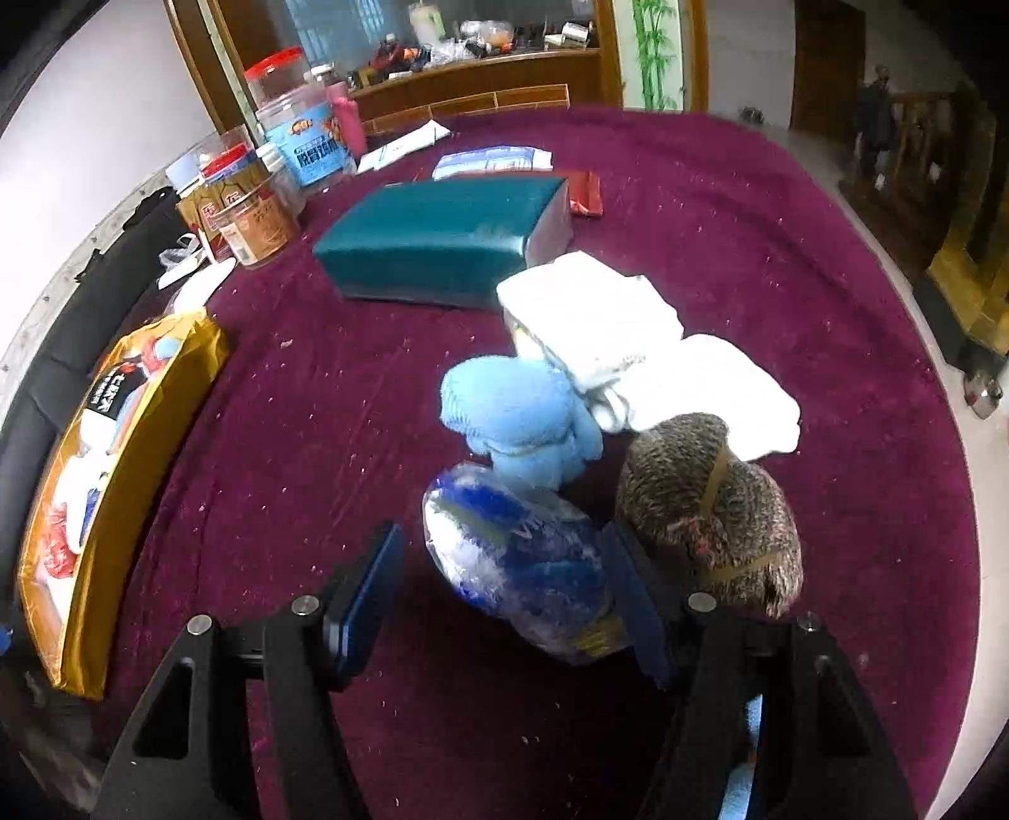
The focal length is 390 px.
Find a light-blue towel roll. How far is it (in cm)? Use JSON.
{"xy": [516, 416], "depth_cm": 12.0}
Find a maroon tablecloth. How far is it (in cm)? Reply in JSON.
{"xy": [789, 240], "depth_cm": 21.7}
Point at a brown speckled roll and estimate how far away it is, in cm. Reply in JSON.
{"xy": [712, 505], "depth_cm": 9.5}
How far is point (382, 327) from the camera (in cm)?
22.8
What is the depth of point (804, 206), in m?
0.241
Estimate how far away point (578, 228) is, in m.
0.252
